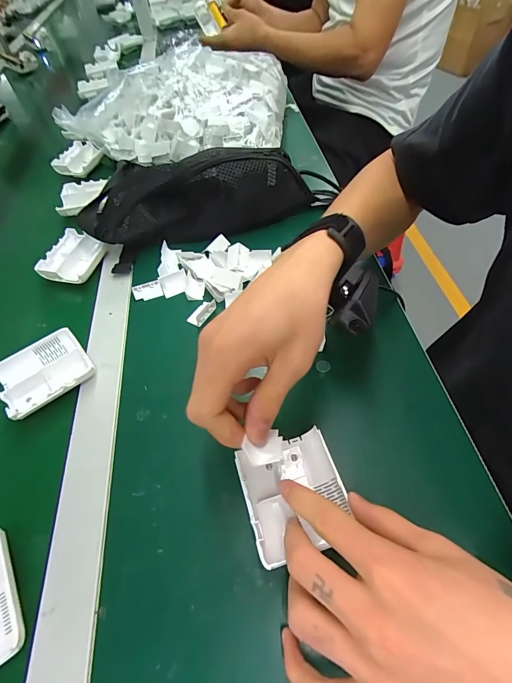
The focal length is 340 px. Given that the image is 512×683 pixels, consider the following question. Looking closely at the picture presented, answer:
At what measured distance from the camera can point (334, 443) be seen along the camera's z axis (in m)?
0.355

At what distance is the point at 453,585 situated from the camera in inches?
6.25

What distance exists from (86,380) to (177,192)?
0.770 feet

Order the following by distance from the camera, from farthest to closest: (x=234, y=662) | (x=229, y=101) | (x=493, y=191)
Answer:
(x=229, y=101), (x=493, y=191), (x=234, y=662)

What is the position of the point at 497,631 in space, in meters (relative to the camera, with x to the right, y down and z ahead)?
(0.104, 0.125, 0.147)

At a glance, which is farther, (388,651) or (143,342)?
(143,342)

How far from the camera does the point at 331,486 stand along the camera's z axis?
0.256 m

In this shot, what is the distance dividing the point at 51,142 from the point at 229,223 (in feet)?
3.714

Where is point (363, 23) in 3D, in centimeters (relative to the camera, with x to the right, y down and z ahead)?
(20.9, -61.8, 66.5)

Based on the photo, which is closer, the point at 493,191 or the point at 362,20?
the point at 493,191

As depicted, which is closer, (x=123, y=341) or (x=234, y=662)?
(x=234, y=662)

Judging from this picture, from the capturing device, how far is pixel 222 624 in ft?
0.745

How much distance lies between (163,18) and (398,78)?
2.438 ft

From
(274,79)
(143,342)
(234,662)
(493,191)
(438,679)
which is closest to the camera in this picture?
(438,679)

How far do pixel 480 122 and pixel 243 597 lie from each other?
0.363m

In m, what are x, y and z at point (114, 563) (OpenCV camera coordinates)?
(-0.104, 0.163, 0.253)

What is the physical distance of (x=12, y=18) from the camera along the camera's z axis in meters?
1.243

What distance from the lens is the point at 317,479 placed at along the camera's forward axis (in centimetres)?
26.2

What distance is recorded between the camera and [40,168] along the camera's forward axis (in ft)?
3.999

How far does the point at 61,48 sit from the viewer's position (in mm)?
1379

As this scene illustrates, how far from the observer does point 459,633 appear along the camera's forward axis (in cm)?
14.8

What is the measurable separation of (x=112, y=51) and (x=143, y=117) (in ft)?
1.931

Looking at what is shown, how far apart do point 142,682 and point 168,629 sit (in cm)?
2.8
